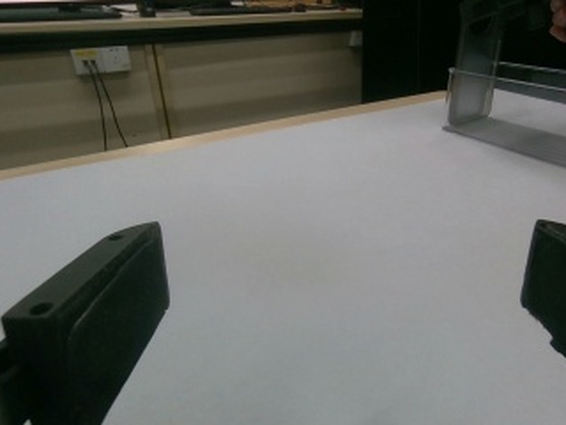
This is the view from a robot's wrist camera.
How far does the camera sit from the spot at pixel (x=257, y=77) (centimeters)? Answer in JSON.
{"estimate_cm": 159.8}
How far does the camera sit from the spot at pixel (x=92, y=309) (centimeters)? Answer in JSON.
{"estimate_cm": 6.5}
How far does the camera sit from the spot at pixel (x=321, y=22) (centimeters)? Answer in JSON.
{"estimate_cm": 125.7}
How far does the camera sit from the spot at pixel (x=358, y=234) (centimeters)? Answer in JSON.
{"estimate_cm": 27.2}
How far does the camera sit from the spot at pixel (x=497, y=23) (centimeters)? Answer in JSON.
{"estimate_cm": 42.1}
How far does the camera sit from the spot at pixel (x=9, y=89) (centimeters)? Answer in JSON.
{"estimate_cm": 119.6}
